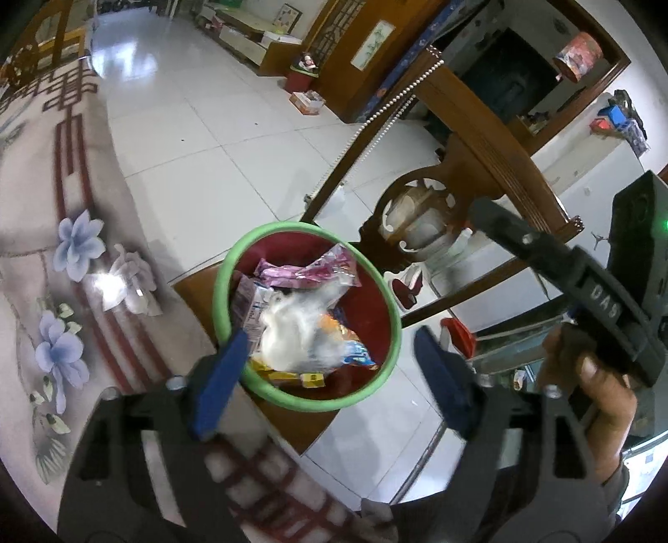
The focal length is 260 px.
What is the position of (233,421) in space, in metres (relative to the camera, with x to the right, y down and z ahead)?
(-0.068, 0.110, 0.144)

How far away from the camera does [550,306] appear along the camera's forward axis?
1011mm

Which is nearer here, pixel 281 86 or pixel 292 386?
pixel 292 386

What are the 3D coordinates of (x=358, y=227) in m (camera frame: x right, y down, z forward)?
(0.147, -0.198, 1.440)

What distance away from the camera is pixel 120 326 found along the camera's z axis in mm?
132

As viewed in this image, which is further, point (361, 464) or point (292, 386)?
point (361, 464)

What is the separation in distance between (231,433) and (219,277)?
16.1 cm

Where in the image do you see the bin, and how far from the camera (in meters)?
(378,318), 0.376 meters

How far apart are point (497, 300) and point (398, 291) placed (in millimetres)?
643

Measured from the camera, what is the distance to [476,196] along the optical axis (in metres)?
0.391

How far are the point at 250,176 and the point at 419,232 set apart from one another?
102.4cm

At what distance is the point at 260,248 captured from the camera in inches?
12.84

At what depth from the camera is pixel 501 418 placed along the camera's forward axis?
0.053 m

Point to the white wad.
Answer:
[292, 334]

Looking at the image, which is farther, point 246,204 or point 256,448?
point 246,204

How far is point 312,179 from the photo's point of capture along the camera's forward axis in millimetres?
1432

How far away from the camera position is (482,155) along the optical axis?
0.354 metres

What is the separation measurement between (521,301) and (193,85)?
2.611m

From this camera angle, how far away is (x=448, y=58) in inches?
75.47
